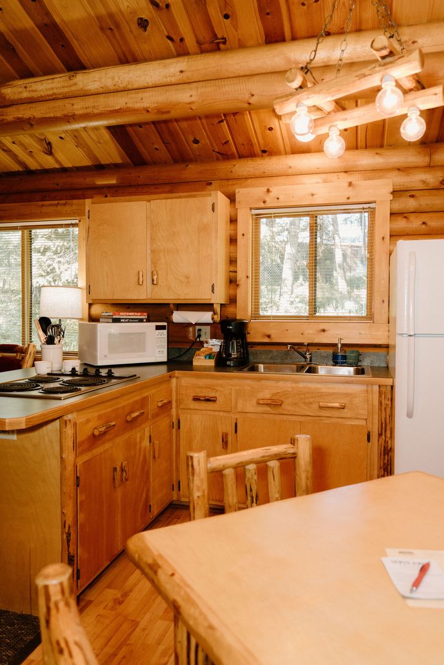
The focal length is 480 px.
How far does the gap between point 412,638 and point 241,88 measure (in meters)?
2.71

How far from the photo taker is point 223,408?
2.89 m

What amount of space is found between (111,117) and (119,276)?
3.37ft

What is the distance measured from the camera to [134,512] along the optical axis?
8.02 feet

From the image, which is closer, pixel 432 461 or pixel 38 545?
pixel 38 545

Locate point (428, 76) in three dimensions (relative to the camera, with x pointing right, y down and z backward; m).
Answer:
(1.03, -1.28, -2.40)

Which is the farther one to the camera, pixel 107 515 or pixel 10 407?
pixel 107 515

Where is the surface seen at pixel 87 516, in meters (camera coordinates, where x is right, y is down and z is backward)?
(-0.56, 0.77, -2.01)

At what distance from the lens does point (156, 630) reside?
6.18 feet

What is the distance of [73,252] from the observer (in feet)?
13.0

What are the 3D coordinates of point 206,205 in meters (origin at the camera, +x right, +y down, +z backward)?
(-0.11, -0.85, -3.21)

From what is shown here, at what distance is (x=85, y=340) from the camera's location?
3131 mm

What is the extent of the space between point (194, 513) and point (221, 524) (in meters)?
0.16

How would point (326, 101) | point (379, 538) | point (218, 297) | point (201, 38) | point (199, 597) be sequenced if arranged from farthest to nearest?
point (218, 297) > point (201, 38) > point (326, 101) > point (379, 538) > point (199, 597)

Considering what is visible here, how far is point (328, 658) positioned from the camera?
2.13 ft

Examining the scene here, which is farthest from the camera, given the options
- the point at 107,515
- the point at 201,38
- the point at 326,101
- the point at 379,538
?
the point at 201,38

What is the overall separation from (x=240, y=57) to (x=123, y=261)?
4.88ft

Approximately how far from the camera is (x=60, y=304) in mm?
3523

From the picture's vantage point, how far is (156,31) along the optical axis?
2688 mm

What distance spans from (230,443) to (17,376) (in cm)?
127

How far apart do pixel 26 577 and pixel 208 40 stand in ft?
9.22

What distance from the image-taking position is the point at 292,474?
108 inches

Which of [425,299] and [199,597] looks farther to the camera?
[425,299]
